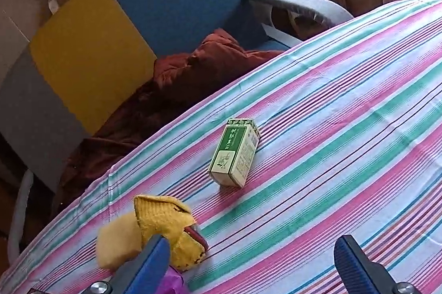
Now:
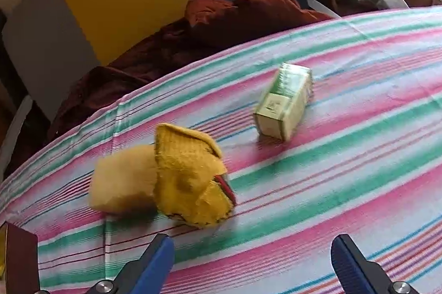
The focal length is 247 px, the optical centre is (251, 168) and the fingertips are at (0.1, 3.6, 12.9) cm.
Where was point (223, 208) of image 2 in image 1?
[196, 251]
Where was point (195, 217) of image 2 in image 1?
[176, 261]
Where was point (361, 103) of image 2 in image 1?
[303, 136]
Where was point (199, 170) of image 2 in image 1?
[170, 225]
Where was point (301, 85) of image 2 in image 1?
[245, 136]
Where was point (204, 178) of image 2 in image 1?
[175, 231]
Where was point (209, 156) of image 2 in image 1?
[177, 213]
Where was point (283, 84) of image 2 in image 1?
[230, 140]
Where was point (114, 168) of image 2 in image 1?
[112, 233]
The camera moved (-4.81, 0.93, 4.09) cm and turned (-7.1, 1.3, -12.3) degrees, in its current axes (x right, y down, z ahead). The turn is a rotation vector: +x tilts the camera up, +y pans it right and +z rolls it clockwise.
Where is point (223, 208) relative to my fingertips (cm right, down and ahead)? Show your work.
Same point in image 1: (196, 251)
Lens distortion: too large to triangulate
Depth by eye ≈ 18.0 cm
Right of the camera = (x - centre x) * depth / focal length = (223 - 251) * 18.0 / 247 = -2.0 cm
Down from the camera = (y - centre y) * depth / focal length = (208 - 168) * 18.0 / 247 = 2.9 cm
From the fingertips = (right, down, depth) - fingertips = (-2.0, 2.9, 18.0) - (0.1, 3.6, 12.9) = (-2.1, -0.7, 5.1) cm
Between the fingers? no
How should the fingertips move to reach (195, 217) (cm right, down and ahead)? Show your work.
Same point in image 1: (176, 261)
Lens distortion: too large to triangulate
Depth by eye ≈ 17.3 cm
Right of the camera = (x - centre x) * depth / focal length = (195 - 251) * 17.3 / 247 = -3.9 cm
Down from the camera = (y - centre y) * depth / focal length = (217 - 168) * 17.3 / 247 = 3.4 cm
From the fingertips = (right, down, depth) - fingertips = (-3.9, 3.4, 17.3) - (0.1, 3.6, 12.9) = (-4.0, -0.2, 4.4) cm
Between the fingers? no
